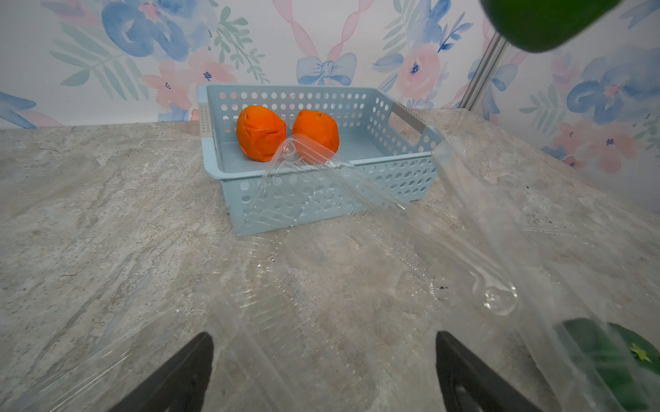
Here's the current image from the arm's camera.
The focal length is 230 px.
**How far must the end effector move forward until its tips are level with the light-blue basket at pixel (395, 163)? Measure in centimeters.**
19.6 centimeters.

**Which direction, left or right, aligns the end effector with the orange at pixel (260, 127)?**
Left.

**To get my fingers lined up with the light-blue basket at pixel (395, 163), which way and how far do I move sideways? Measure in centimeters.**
Right by 8.0 centimeters.

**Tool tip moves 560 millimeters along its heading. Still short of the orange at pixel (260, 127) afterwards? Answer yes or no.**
No.

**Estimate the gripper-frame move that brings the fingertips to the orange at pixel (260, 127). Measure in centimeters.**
Left by 9.0 centimeters, up by 3.8 centimeters and forward by 26.6 centimeters.

